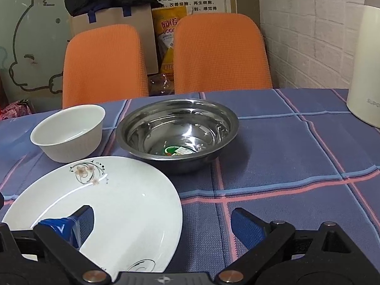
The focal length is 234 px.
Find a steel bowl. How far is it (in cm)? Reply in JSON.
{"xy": [178, 133], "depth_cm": 30.3}
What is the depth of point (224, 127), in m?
0.26
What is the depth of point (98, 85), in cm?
84.0
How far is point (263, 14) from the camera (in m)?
1.00
